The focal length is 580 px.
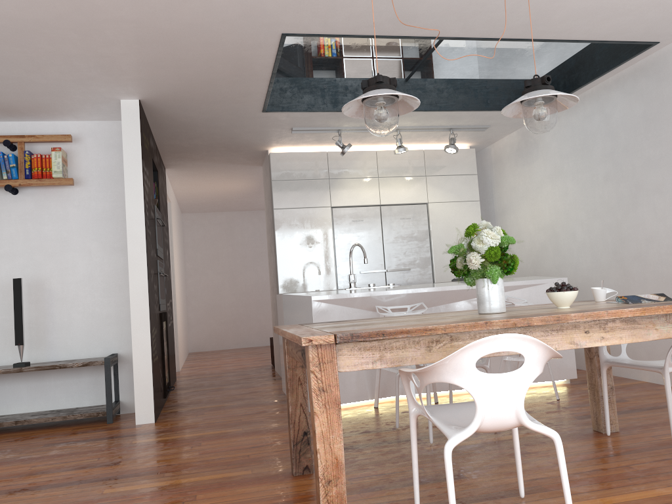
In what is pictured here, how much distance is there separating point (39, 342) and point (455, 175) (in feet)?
15.0

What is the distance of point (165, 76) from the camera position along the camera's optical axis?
4.15 m

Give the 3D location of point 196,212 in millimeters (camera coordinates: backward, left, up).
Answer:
(-10607, 2542, 712)

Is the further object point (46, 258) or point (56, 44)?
point (46, 258)

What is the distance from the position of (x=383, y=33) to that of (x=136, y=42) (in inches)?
60.7

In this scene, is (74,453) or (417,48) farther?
(417,48)

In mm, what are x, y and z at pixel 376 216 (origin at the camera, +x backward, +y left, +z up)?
(-6495, -450, 399)

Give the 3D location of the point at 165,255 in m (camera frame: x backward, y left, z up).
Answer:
(-6.17, 1.81, -0.04)

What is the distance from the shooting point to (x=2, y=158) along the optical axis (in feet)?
15.4

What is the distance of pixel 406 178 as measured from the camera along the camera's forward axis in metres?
6.59

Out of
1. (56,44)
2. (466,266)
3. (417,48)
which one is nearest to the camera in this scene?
(466,266)

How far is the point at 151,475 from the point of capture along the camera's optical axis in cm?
305

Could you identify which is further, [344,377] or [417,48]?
[417,48]

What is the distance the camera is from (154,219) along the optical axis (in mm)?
5232

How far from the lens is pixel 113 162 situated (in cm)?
502

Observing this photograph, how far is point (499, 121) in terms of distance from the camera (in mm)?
5960

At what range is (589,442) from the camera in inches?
121

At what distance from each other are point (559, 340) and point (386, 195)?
4290 millimetres

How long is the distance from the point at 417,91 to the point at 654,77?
76.3 inches

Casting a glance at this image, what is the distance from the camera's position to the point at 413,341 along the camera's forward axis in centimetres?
224

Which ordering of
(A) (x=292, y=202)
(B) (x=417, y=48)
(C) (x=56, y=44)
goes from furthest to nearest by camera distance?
(A) (x=292, y=202), (B) (x=417, y=48), (C) (x=56, y=44)

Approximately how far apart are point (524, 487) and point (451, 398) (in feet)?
4.76

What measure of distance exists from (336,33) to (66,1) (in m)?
1.55
